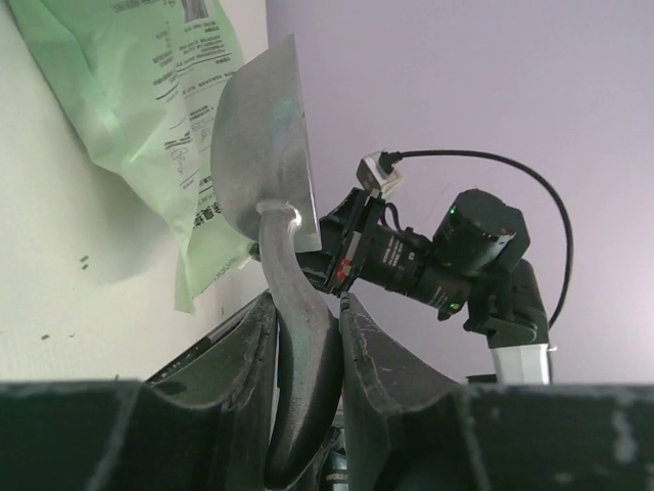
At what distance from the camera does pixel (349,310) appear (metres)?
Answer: 0.120 m
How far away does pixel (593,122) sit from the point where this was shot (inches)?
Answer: 28.4 in
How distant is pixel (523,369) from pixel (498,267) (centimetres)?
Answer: 10.2 cm
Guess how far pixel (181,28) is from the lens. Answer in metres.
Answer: 0.371 m
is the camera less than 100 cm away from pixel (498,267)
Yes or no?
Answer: yes
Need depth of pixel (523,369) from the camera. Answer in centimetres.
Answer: 41.7 cm
